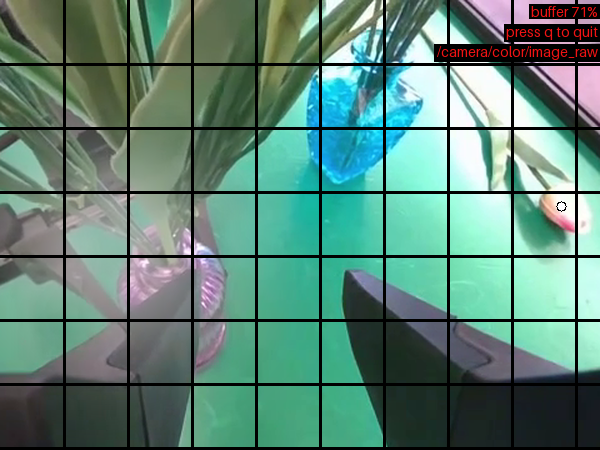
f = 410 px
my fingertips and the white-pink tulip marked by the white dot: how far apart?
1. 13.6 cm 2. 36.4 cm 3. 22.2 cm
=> 2. 36.4 cm
